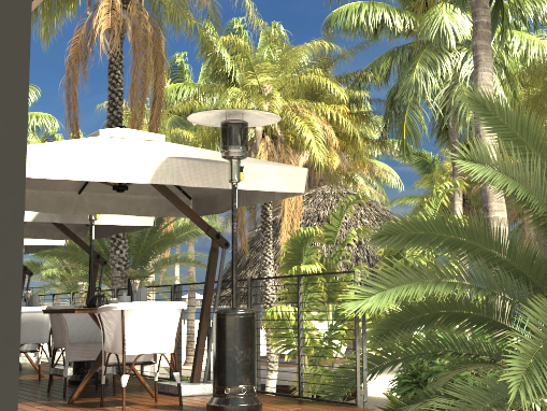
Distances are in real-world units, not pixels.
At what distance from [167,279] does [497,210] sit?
41.5 feet

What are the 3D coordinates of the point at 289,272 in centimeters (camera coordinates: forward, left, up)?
(1624, -28, -113)

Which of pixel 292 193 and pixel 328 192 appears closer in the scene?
pixel 292 193

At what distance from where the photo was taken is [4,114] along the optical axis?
5.71 meters

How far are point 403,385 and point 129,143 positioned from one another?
730cm

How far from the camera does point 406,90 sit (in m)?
30.0

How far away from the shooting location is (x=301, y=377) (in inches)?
304

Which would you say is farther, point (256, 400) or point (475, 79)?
point (475, 79)

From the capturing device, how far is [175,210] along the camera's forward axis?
9934mm

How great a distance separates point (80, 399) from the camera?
8.19 meters

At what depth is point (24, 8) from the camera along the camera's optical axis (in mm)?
5826

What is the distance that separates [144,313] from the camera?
7.19 m

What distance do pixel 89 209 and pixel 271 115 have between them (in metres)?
3.05

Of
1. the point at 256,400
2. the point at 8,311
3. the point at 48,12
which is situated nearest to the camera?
the point at 8,311

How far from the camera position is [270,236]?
2485cm

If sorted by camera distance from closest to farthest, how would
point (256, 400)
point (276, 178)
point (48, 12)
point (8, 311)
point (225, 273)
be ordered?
point (8, 311)
point (256, 400)
point (276, 178)
point (48, 12)
point (225, 273)

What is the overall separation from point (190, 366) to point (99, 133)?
4088 centimetres

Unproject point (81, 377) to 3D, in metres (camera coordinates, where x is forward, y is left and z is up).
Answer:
(9.67, 1.89, -1.68)

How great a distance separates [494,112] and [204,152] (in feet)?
8.19

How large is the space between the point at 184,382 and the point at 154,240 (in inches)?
562

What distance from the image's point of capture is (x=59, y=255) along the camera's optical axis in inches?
953

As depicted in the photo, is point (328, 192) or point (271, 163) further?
point (328, 192)

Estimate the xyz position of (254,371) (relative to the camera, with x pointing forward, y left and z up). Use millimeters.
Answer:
(6902, 133, -1183)
